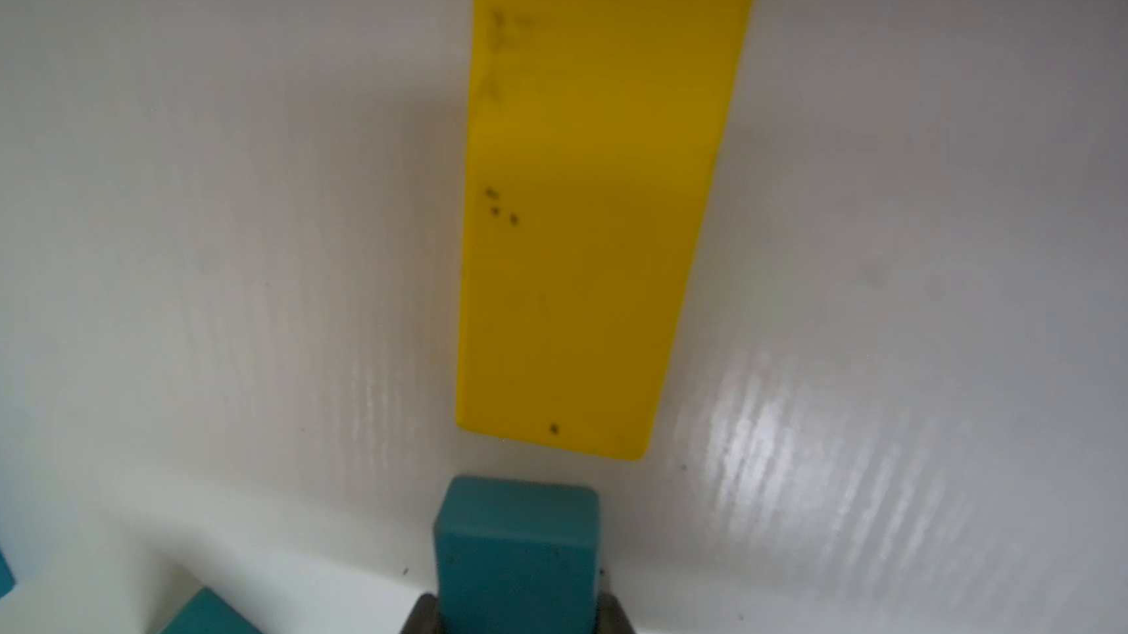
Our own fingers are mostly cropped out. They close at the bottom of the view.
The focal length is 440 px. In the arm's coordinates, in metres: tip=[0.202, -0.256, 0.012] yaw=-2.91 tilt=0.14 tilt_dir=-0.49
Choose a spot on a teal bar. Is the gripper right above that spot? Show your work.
Teal bar: at (516, 535)
Spot straight below the gripper: (518, 616)
Offset right in the picture ≈ 0.001 m
Offset up in the picture ≈ 0.031 m
Picture right, in the arm's axes = (cos(yaw), sin(yaw)) = (cos(-2.91), sin(-2.91)) = (-0.973, -0.230)
Picture up, in the arm's axes = (-sin(yaw), cos(yaw)) = (0.230, -0.973)
Move = offset right × picture right + offset up × picture up = 0.001 × (-0.973, -0.230) + 0.031 × (0.230, -0.973) = (0.006, -0.030) m
Target = tip + move = (0.202, -0.256) + (0.006, -0.030) = (0.208, -0.286) m
Distance to move = √(0.006² + (-0.030)²) = 0.031 m
Lined up (within 0.02 m)? 0.031 ≥ 0.02, so no
